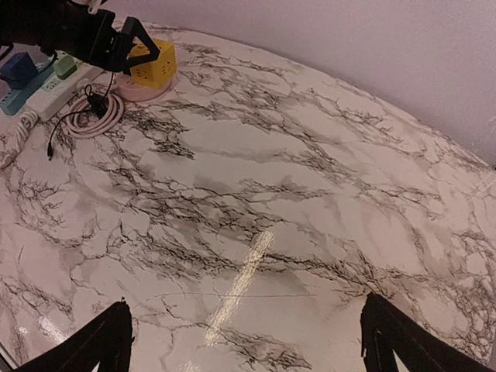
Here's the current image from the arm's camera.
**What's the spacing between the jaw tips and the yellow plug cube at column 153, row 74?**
Around 391mm to the yellow plug cube at column 153, row 74.

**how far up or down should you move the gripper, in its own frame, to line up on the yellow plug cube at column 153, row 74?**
It's 76mm up.

